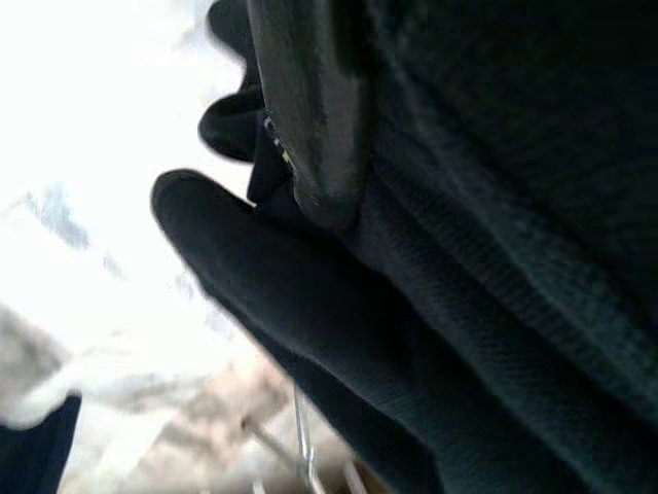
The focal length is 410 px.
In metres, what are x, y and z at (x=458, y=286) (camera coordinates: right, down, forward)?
(0.021, 0.006, 0.068)

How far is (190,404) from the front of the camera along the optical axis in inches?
44.12

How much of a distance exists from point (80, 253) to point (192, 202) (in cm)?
78.0

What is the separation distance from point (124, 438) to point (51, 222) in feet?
2.238

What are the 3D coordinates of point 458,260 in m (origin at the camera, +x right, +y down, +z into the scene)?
(0.020, 0.001, 0.067)

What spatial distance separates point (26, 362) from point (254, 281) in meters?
0.999

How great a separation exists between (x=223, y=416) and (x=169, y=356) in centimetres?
33.6

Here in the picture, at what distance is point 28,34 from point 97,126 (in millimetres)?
139

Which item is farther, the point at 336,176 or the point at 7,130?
the point at 7,130

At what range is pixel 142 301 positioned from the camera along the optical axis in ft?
2.829

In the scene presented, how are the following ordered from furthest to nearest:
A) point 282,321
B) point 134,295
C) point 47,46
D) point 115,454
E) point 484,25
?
point 115,454 → point 134,295 → point 47,46 → point 282,321 → point 484,25

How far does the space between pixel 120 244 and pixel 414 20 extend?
2.714 feet

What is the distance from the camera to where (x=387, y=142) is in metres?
0.068

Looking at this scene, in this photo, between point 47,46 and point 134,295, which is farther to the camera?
point 134,295

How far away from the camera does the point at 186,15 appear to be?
60.6 cm

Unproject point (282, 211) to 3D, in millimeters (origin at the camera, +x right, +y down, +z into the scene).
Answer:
(-12, -10, 102)

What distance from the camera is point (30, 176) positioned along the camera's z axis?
65.5cm

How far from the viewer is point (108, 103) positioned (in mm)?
636

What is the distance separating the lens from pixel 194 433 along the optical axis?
3.954 ft

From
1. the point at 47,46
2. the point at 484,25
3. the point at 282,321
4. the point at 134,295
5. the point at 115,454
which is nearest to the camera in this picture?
the point at 484,25

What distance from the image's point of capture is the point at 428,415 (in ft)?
0.250

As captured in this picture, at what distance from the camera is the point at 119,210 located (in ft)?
2.422

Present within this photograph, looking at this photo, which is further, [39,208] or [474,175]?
[39,208]
